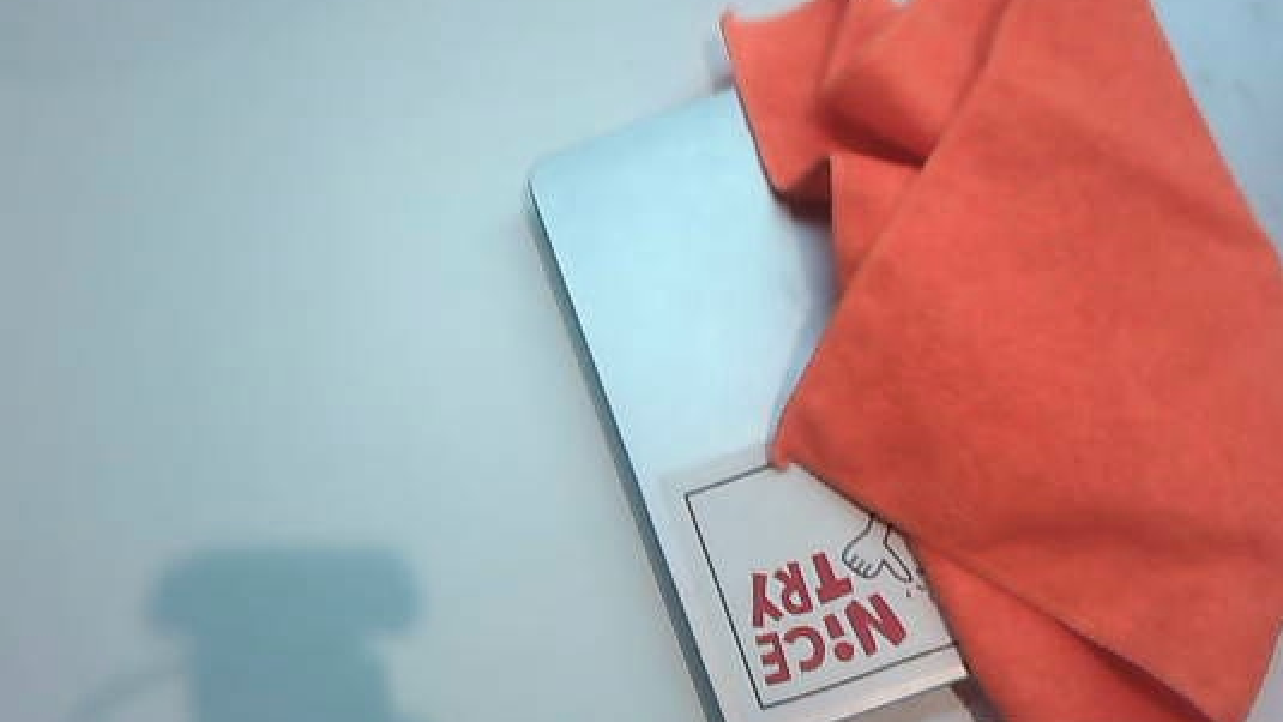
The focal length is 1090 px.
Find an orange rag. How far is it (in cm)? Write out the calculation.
Location: (1053, 375)
Edge pixels: (795, 462), (1260, 230)
Apparent size = sqrt((1260 - 795)^2 + (462 - 230)^2) = 520 px
Actual size ≈ 16.7 cm
Depth = focal length * actual size / apparent size = 1090 * 16.7 / 520 = 35.0 cm
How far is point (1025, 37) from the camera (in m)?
0.371
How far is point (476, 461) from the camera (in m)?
0.412
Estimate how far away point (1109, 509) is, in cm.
33.0
